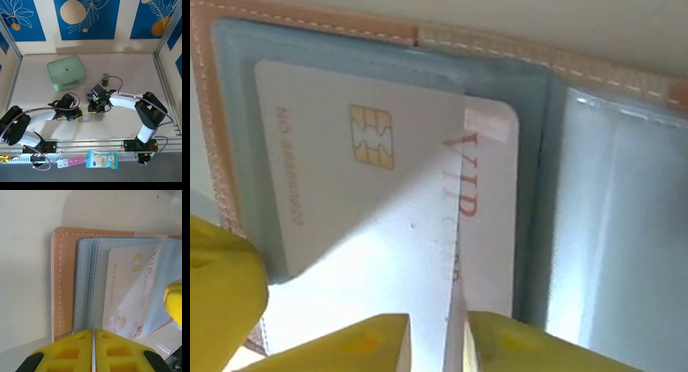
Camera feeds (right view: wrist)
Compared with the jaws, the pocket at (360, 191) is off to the left.
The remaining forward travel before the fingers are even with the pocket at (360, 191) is 2.6 cm.
